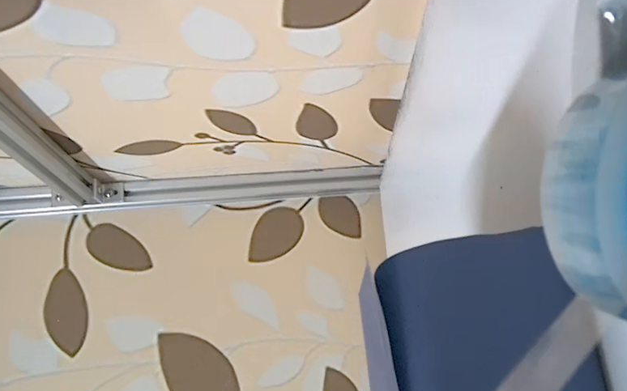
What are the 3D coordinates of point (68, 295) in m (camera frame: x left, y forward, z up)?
(0.325, 0.895, -0.132)

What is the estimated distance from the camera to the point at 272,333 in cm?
86.8

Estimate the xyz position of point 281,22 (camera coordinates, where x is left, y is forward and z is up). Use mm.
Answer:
(24, 544, 154)

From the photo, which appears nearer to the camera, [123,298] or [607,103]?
[607,103]

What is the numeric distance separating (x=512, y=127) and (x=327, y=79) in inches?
15.51

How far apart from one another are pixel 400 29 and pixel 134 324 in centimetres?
57.1

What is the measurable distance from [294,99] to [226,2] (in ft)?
0.588

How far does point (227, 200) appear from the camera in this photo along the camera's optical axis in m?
0.924

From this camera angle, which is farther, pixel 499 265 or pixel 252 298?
pixel 252 298

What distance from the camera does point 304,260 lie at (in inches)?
35.45

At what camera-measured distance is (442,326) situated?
0.194 metres

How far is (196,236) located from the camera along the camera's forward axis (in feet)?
3.006

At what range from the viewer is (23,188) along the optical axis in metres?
0.915

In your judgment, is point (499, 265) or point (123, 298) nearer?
point (499, 265)

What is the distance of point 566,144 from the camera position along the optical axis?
3.47 inches

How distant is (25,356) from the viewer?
2.860 ft

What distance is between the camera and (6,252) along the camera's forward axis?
91.5 cm

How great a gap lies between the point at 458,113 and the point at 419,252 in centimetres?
20.0

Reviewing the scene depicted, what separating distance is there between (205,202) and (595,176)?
87.3 cm

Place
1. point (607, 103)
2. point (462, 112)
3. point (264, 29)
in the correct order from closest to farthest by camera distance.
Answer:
1. point (607, 103)
2. point (462, 112)
3. point (264, 29)

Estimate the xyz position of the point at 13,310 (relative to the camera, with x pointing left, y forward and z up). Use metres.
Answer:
(0.389, 0.891, -0.148)

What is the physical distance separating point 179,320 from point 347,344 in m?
0.245

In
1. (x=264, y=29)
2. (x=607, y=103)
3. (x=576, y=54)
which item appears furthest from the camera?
(x=264, y=29)
